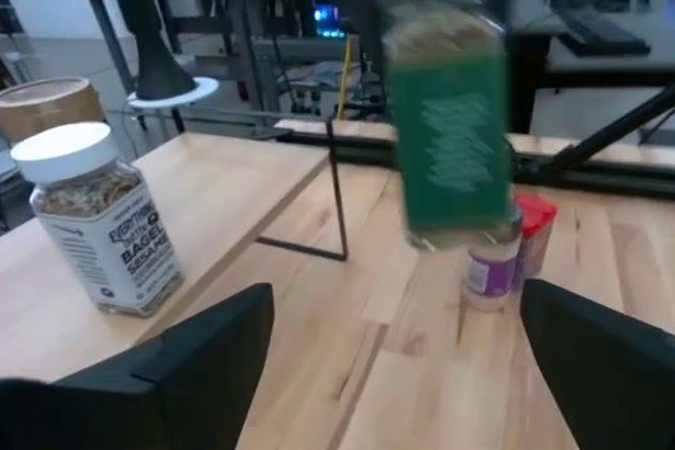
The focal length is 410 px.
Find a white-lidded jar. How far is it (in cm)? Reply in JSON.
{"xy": [89, 198], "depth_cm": 20.4}
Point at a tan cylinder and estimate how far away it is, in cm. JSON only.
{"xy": [38, 106], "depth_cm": 24.8}
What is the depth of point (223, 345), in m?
0.076
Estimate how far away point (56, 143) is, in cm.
20.3
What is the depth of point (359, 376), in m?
0.375
